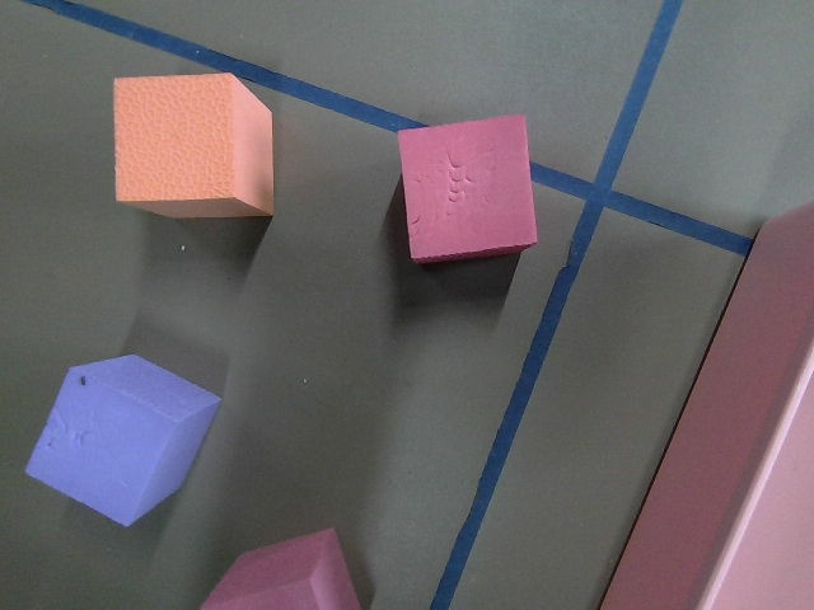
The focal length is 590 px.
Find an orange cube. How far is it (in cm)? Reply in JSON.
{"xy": [193, 134], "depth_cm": 28.3}
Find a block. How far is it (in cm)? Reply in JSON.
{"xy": [120, 441], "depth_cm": 28.9}
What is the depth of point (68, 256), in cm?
35.0
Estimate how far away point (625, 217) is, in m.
0.33
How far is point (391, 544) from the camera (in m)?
0.34
